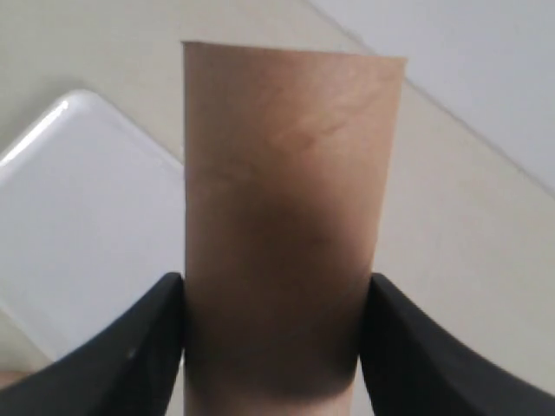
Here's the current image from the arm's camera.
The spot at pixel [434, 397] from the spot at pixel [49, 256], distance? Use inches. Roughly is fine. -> 16
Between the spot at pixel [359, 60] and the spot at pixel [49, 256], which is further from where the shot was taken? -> spot at pixel [49, 256]
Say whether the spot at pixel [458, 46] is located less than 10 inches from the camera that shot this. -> No
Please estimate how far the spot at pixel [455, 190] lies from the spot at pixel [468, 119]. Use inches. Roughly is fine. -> 3
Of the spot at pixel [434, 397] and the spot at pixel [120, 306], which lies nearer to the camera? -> spot at pixel [434, 397]
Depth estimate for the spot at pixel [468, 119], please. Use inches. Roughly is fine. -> 17
